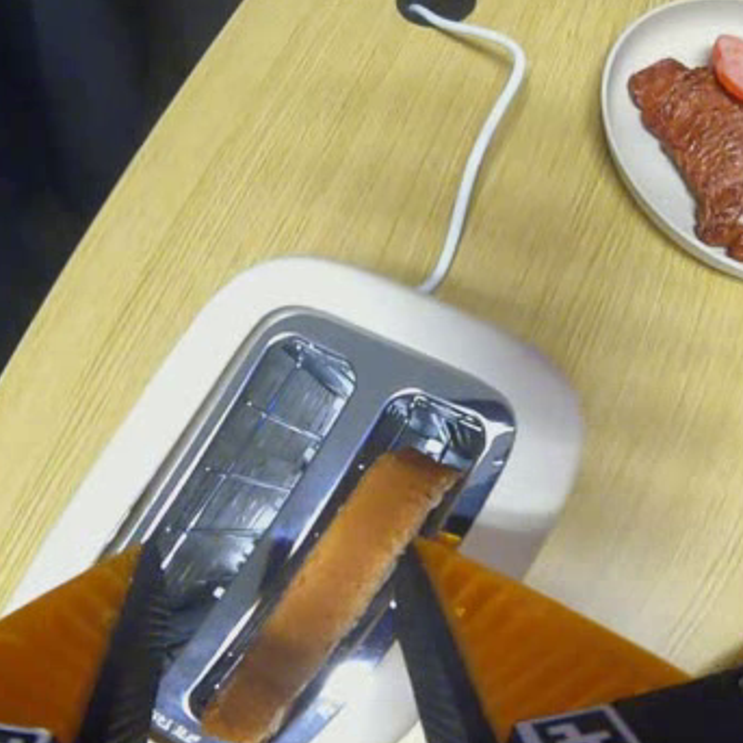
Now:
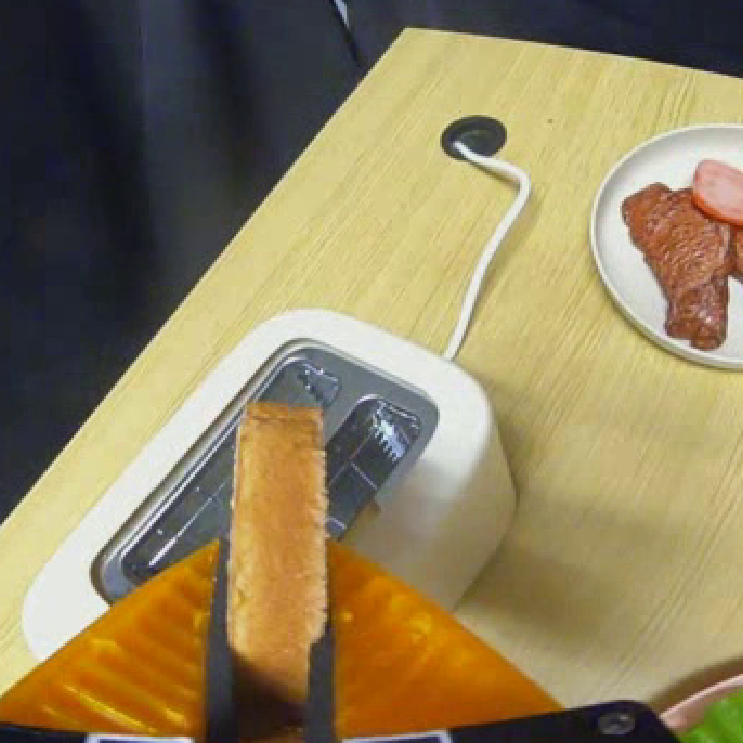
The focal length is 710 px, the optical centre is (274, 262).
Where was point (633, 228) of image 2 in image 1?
[647, 111]
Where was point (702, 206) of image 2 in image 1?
[730, 89]
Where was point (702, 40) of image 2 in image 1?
out of view
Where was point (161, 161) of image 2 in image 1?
[56, 46]
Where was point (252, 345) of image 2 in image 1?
[228, 309]
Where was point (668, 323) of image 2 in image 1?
[699, 228]
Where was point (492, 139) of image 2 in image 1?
[459, 1]
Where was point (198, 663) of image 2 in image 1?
on the gripper
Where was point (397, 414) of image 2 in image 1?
[466, 412]
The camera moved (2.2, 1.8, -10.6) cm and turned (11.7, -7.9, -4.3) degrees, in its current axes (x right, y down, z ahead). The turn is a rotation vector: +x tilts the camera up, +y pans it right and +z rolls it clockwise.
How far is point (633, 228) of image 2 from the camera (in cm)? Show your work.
Same point in image 1: (647, 111)
Lens distortion: too large to triangulate
Depth by eye ~ 45.3 cm
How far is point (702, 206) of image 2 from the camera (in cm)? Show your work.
Same point in image 1: (730, 89)
Lens distortion: too large to triangulate
Depth by eye ~ 41.3 cm
